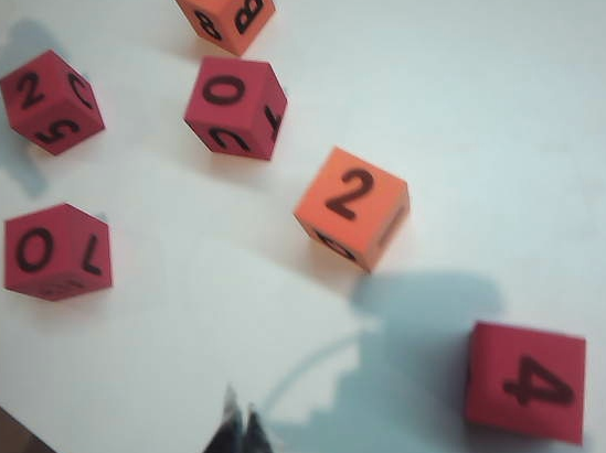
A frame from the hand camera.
State whether the pink O-topped cube seen at (237,99) appears left or right of the gripper. left
How far is the orange cube seen at (353,206) from the end of the gripper fingers? 0.21 m
The pink O-topped cube seen at (237,99): still ahead of the fingertips after they advance 0.12 m in the direction they face? yep
